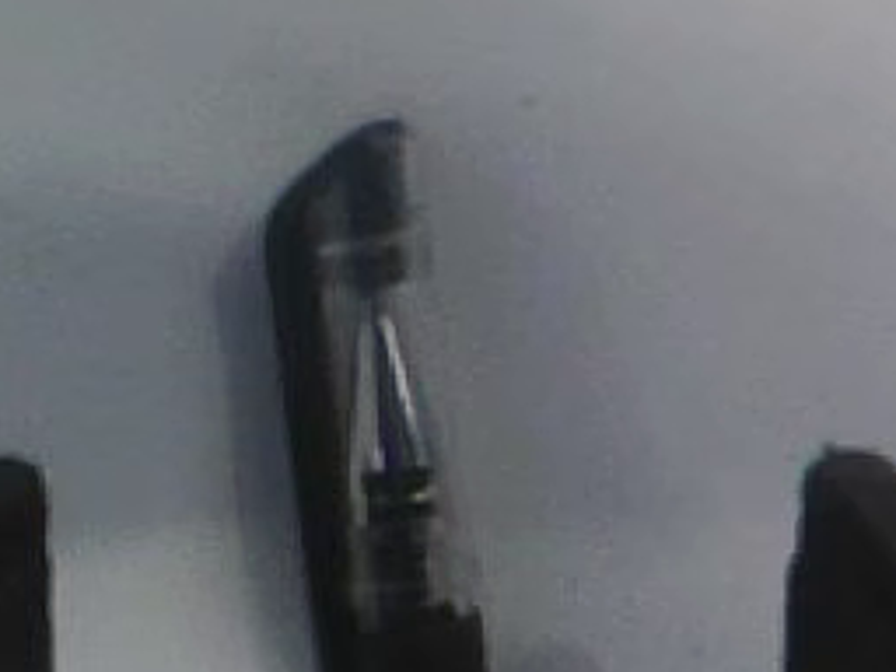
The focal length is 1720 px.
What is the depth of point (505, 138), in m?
0.139
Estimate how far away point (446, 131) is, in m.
0.139
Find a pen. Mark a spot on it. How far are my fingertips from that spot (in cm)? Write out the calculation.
Where the fingertips would meet: at (423, 583), depth ≈ 12.0 cm
Pen: at (344, 253), depth ≈ 13.2 cm
Forward = object depth − fingertip depth = 13.2 − 12.0 = 1.2 cm
Right of the fingertips ≈ -0.6 cm
Down from the fingertips ≈ -2.2 cm
Straight-line distance = √(forward² + right² + down²) = √(1.2² + (-0.6)² + (-2.2)²) = 2.6 cm
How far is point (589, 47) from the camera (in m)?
0.140
